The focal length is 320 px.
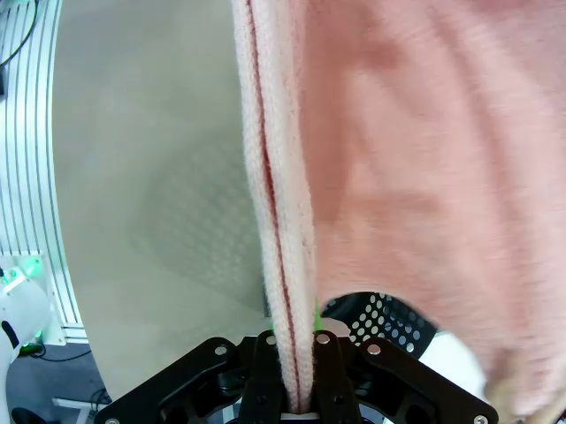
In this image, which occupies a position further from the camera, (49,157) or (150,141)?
(49,157)

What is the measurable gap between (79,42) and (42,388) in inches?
85.07

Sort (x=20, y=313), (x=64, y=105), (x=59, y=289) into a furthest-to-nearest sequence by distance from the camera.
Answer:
(x=59, y=289) > (x=20, y=313) > (x=64, y=105)

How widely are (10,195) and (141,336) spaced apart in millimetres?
446

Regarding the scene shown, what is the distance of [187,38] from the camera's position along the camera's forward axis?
0.429 m

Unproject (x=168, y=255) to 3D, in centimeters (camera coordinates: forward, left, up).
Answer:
(50.4, 19.1, -6.2)

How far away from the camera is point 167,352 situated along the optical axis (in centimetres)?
54.6

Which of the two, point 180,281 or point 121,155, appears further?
point 180,281

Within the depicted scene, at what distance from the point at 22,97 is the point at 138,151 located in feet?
1.244

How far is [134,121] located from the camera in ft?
1.455

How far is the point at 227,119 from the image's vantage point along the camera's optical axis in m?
0.474

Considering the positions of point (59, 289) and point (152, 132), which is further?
point (59, 289)

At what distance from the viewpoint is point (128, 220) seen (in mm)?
477

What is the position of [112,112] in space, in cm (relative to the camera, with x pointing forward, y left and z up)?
(43.2, 26.7, 16.5)

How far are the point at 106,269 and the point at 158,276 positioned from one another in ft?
0.312

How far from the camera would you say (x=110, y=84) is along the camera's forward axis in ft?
1.377

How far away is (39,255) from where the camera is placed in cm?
57.1

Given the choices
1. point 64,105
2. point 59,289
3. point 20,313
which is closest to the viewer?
point 64,105

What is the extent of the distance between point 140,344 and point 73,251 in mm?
212

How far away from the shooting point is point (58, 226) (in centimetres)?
57.5

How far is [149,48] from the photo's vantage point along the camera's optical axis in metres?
0.420

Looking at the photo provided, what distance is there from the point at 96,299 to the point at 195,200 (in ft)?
0.861

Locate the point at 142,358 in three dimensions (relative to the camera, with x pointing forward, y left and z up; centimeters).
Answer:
(53.9, 27.4, -27.1)
